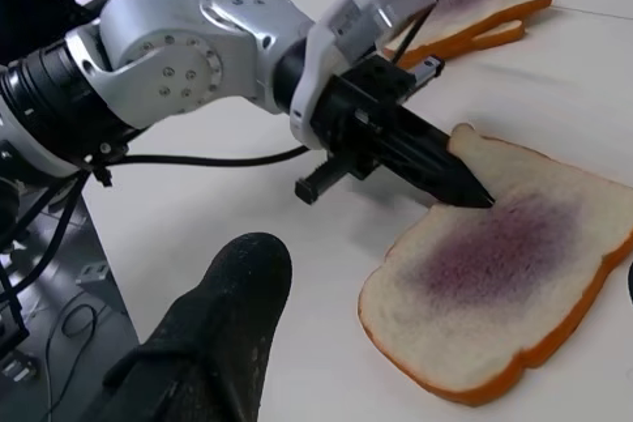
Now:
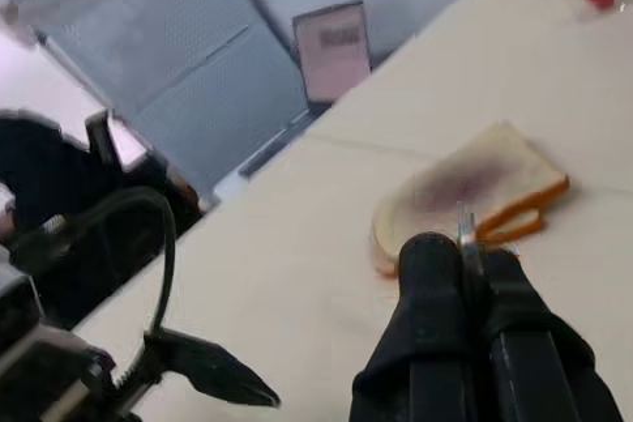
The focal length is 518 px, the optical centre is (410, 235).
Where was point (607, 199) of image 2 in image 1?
[580, 18]
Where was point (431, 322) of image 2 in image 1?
on the gripper
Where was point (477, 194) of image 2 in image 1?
[471, 4]
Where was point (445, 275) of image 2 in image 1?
on the gripper
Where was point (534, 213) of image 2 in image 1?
[517, 23]
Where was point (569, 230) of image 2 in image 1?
[545, 39]
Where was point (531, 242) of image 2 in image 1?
[512, 47]
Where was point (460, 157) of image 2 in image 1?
out of view
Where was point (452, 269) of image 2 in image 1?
on the gripper
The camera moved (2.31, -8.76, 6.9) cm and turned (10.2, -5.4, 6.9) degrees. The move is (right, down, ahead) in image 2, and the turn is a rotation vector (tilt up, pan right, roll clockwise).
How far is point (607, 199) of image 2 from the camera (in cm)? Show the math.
In image 1: (580, 18)
Lens distortion: small
With the camera's turn undone = (580, 18) rotated by (-10.2, 5.4, -6.9) degrees = (602, 94)
Shift in y = 94 − 199 = -105 px
Pixels from centre = 94 − 235 = -141 px
Depth = (focal length × move down − pixels from centre × move ahead) / shift = (518 × (-8.76) − (-141) × 6.9) / (-105) = (-4537.68 − (-972.9)) / (-105) = -3564.78 / (-105) = 34.0 cm
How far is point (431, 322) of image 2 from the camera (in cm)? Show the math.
In image 1: it moves with the camera, so can't triangulate
Estimated depth ≈ 6.9 cm
